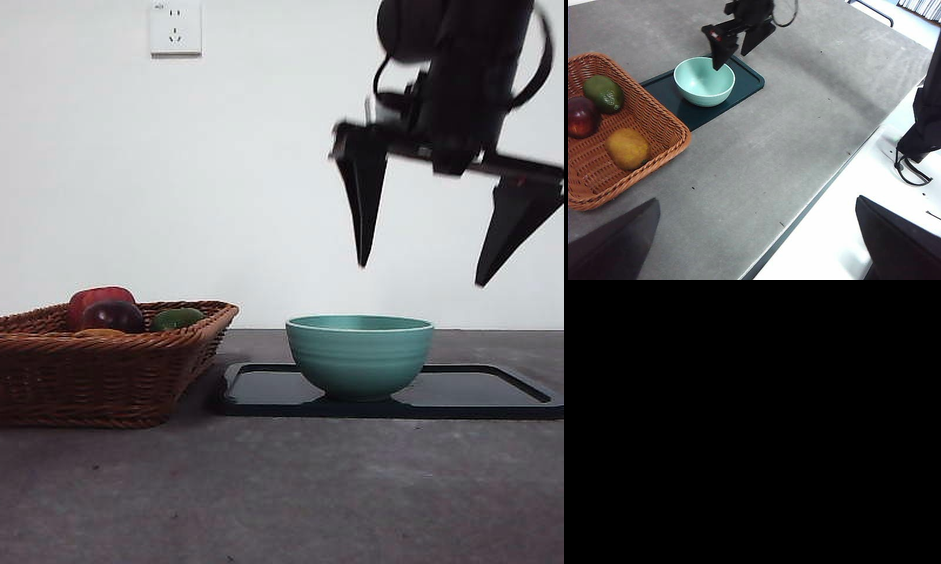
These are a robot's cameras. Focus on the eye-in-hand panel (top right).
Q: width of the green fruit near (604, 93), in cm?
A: 4.8 cm
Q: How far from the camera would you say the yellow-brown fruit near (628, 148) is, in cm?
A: 40.5 cm
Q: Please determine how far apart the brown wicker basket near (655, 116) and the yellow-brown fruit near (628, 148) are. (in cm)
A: 7.9 cm
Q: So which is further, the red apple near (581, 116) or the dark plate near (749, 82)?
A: The dark plate
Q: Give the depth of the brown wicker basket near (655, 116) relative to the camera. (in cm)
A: 46.0 cm
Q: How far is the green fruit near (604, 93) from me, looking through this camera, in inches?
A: 18.0 in
